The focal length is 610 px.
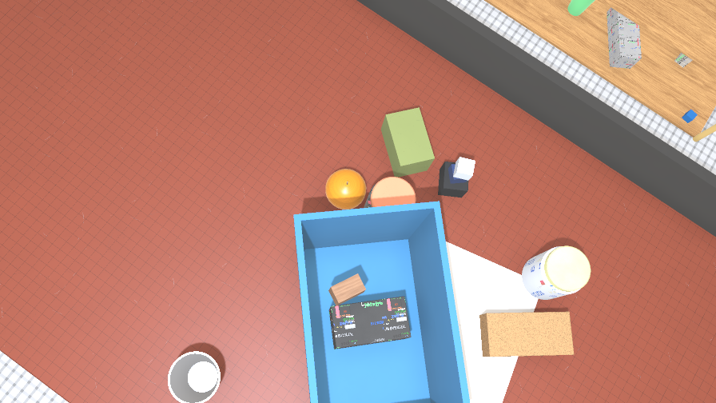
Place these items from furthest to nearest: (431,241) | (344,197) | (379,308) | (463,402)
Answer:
(344,197) > (379,308) > (431,241) > (463,402)

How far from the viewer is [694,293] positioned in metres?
1.07

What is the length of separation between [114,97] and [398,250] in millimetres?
562

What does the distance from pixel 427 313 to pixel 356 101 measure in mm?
406

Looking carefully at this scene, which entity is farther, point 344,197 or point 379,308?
point 344,197

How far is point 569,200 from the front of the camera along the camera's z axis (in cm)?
109.4

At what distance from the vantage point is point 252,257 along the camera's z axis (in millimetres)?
1020

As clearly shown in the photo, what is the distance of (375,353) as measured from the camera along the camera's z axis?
991 millimetres

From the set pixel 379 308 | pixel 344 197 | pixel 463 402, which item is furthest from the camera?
pixel 344 197

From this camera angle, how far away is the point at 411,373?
988 millimetres

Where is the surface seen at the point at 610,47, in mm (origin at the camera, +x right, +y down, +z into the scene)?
(830, -506, 2011)

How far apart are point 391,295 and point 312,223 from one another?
0.25 meters

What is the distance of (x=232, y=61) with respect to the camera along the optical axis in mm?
1108

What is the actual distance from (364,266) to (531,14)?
136.2 centimetres

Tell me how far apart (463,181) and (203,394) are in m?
0.54

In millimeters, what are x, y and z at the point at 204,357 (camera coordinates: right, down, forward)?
(-233, 237, 927)

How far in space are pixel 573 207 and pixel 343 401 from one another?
52.5cm

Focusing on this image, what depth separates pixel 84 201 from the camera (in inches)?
40.18

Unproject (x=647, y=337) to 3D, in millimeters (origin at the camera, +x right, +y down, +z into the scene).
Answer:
(494, 231, 1042)

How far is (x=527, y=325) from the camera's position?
0.98 meters

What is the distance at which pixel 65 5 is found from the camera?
1.11 meters

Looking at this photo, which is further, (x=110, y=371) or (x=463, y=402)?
(x=110, y=371)
